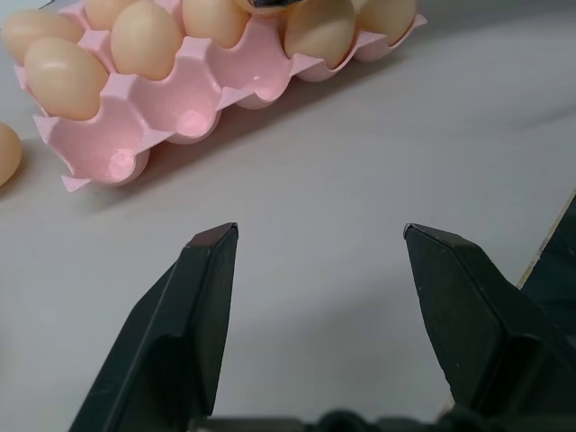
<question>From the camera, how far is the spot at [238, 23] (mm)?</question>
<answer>201 millimetres</answer>
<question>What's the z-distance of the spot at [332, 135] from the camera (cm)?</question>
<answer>20.7 centimetres</answer>
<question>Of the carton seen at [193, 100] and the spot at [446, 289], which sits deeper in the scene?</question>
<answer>The carton seen at [193, 100]</answer>
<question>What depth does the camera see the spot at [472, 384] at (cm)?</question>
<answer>6.7 centimetres</answer>
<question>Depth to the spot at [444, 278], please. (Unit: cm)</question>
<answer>7.9 centimetres</answer>
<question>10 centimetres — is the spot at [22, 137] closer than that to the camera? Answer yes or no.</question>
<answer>No</answer>
